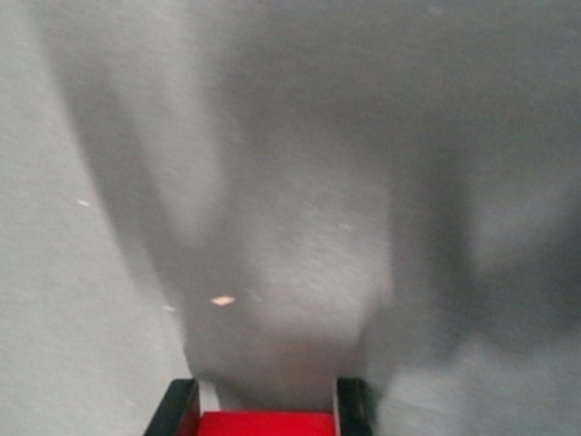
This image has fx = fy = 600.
Q1. Is the spot at x=512, y=313 nearer the camera than the spot at x=157, y=347, or is it the reverse?
Options: the spot at x=512, y=313 | the spot at x=157, y=347
A1. the spot at x=512, y=313

Q2. Can you tell how far the spot at x=127, y=230 is from the camera?
Options: 2.6in | 11.9in | 5.5in
A2. 5.5in

Q3. The spot at x=382, y=398: how much farther than the spot at x=423, y=147?
Options: 0.4in | 1.4in | 2.5in | 0.7in
A3. 1.4in

